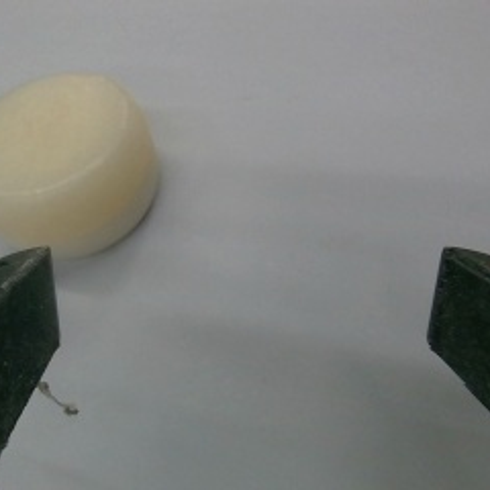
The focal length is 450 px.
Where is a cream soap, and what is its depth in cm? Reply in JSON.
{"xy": [58, 162], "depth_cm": 13.5}
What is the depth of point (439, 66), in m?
0.17
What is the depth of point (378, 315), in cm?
12.6
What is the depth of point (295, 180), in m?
0.16
